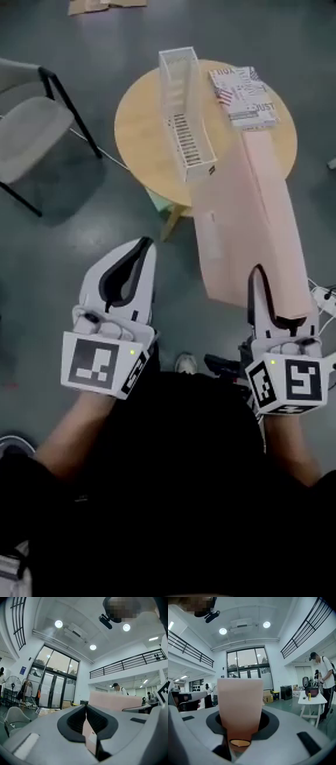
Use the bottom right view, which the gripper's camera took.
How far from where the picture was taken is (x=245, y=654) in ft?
12.176

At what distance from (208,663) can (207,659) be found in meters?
0.289

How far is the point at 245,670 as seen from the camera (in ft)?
11.634

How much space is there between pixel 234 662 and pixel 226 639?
238.4 cm

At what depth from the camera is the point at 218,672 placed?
10.368 ft

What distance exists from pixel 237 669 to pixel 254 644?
249.0cm

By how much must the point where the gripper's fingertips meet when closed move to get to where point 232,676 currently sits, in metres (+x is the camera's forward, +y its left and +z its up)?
(3.392, 1.431, 0.358)

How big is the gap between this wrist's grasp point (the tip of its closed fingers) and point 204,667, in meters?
3.670

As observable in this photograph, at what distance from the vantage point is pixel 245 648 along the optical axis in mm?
3643

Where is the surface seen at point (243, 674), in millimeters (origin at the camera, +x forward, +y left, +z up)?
(3529, 602, 515)

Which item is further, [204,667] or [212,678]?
[212,678]

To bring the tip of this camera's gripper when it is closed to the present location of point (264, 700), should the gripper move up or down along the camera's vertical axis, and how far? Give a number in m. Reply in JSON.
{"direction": "down", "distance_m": 1.170}

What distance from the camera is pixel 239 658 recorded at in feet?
12.004

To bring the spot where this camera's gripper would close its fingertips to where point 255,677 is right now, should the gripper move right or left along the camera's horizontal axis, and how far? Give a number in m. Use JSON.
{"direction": "right", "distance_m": 0.247}

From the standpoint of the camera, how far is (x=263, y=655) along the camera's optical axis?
12.223ft

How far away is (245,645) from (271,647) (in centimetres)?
210.6

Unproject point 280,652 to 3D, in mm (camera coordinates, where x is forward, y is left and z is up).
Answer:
(3442, -2360, 2227)

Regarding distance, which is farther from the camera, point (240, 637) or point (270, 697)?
point (240, 637)

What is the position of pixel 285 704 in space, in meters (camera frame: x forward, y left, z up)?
(2.097, -1.630, -1.119)

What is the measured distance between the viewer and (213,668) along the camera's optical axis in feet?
10.230

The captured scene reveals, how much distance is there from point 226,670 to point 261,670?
2626 mm

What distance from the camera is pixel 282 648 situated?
314.2 centimetres

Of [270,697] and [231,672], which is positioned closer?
[270,697]

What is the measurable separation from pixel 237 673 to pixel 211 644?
3.503 m

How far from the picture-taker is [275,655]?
3.412m
